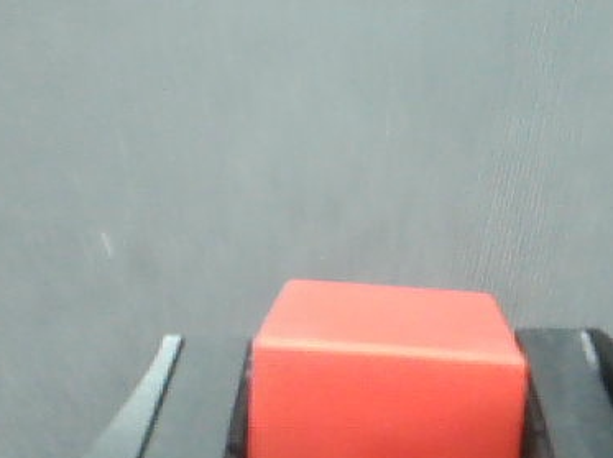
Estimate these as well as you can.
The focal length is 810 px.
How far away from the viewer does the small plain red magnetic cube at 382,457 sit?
about 0.100 m

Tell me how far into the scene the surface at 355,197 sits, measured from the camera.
about 0.288 m

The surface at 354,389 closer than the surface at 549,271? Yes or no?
yes

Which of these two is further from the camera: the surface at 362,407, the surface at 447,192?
the surface at 447,192

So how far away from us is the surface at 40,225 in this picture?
about 0.294 m

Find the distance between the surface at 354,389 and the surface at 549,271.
about 0.192 m

